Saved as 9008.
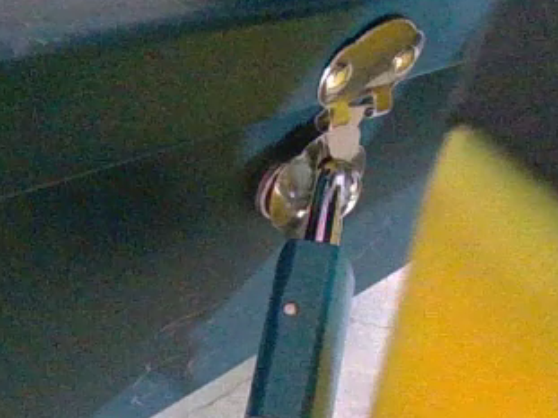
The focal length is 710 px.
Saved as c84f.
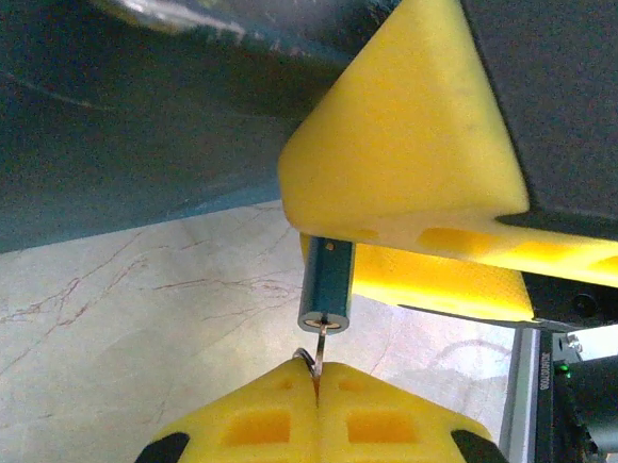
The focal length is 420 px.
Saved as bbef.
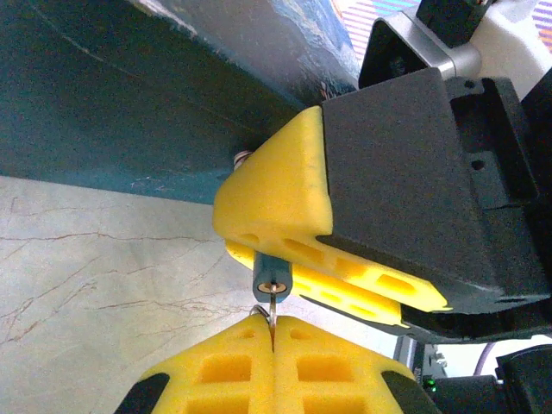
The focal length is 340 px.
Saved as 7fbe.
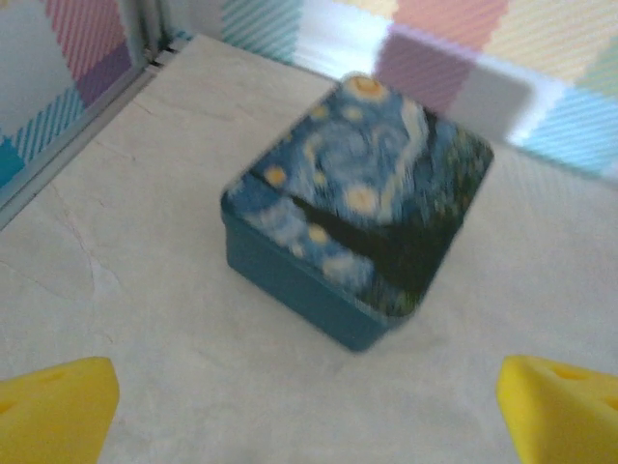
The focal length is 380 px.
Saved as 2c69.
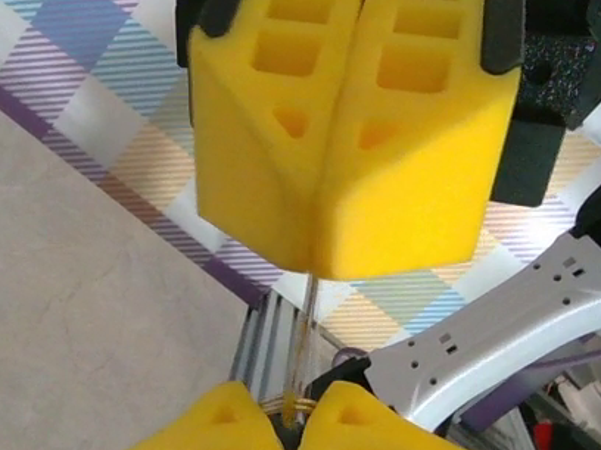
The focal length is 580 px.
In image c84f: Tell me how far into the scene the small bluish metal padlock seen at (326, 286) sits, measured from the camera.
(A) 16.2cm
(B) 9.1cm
(B)
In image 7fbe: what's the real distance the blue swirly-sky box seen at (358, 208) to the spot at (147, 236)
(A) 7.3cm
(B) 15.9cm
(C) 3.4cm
(B)
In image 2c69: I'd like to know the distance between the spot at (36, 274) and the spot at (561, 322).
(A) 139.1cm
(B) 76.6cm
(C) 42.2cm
(C)
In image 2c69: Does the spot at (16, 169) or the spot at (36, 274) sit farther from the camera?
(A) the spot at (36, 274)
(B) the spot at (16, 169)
(B)
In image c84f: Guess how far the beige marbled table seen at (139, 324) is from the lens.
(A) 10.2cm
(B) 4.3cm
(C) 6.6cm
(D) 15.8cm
(A)
